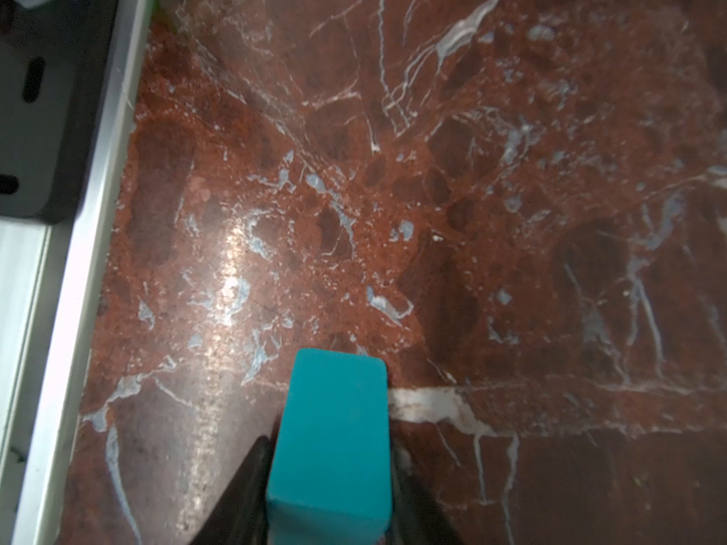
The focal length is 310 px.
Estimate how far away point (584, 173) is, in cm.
10.4
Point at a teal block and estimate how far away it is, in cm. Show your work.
Pixel: (329, 485)
Opposite edges: (275, 446), (390, 446)
Size in the image = 390 − 275 = 115 px
Physical size ≈ 3.0 cm
Distance = focal length × physical size / size in the image = 310 × 3.0 / 115 = 8.1 cm
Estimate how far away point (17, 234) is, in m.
0.110
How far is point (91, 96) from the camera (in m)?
0.111
